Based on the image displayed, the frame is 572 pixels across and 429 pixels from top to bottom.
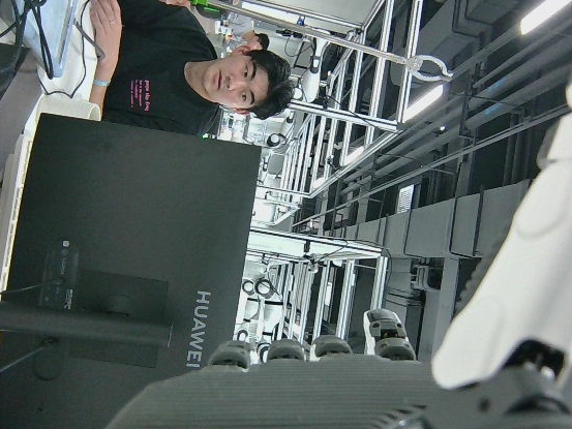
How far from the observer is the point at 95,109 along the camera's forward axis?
0.95 metres

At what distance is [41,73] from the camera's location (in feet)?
2.84

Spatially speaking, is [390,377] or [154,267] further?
[154,267]

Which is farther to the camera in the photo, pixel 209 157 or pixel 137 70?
pixel 137 70

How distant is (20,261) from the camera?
65.6 cm

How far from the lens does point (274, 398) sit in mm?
97

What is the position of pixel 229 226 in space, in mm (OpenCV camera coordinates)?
(-79, 17, 669)

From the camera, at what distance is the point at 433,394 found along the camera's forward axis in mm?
89

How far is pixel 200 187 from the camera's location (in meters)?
0.67

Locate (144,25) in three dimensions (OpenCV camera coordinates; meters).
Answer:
(-0.411, -0.549, 1.417)

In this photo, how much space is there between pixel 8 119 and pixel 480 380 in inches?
27.95

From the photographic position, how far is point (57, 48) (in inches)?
33.53

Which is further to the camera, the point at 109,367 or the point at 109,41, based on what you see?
the point at 109,41

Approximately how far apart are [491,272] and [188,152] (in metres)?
0.62

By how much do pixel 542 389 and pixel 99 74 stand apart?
1279 mm

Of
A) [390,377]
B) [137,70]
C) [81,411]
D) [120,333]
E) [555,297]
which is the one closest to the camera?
[555,297]

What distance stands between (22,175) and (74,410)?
399 mm

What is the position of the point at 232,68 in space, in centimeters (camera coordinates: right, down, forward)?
(-15.0, -40.7, 135.6)

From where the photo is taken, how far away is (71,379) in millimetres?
650

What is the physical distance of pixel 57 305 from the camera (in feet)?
2.14

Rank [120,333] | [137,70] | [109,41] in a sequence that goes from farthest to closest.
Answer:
[137,70] > [109,41] > [120,333]

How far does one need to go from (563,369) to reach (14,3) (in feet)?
2.60

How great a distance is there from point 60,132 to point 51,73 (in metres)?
0.21
